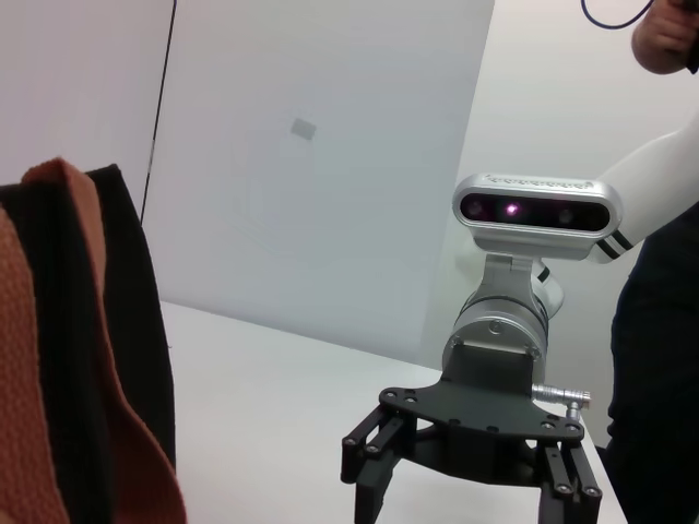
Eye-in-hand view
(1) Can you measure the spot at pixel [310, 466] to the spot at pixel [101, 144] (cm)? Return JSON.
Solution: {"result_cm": 46.3}
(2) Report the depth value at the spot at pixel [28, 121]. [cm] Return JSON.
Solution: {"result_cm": 64.9}
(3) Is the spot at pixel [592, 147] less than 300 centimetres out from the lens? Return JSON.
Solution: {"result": true}
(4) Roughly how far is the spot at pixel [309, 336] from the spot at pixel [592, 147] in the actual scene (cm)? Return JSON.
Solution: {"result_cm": 115.0}
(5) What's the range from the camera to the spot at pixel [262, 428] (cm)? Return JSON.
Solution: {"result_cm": 57.5}
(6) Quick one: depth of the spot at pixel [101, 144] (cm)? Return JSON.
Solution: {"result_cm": 77.3}
